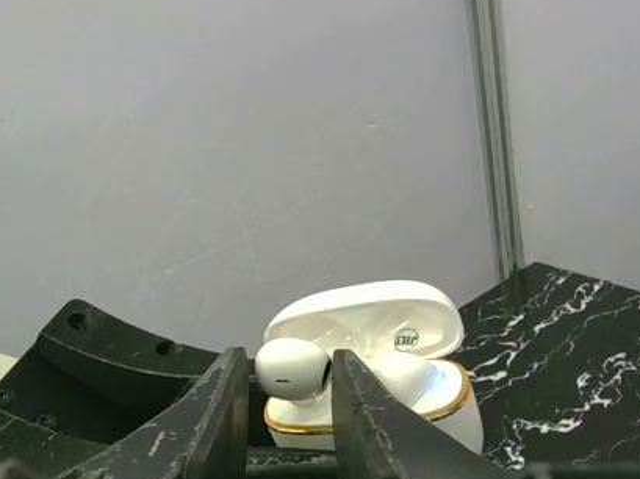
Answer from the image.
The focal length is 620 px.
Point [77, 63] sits 56.9 centimeters from the camera.
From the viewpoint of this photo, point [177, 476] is 7.2 centimeters away.
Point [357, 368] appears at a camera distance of 12.4 centimeters.
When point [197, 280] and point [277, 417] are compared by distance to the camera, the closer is point [277, 417].
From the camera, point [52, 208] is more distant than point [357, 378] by 46.4 centimeters.
